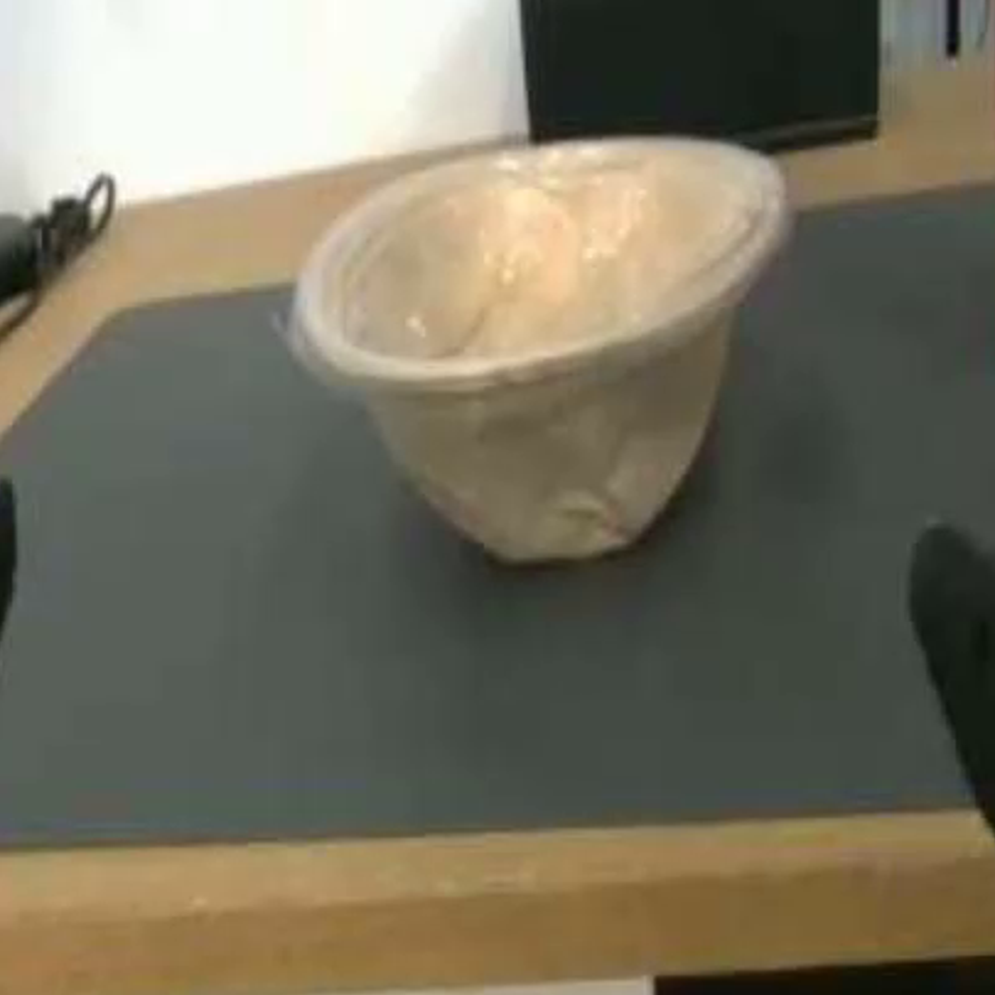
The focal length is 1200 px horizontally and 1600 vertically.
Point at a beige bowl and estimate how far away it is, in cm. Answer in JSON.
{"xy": [526, 308], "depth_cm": 45.0}
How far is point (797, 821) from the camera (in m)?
0.269
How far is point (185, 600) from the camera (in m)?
0.399
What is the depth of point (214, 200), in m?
0.868
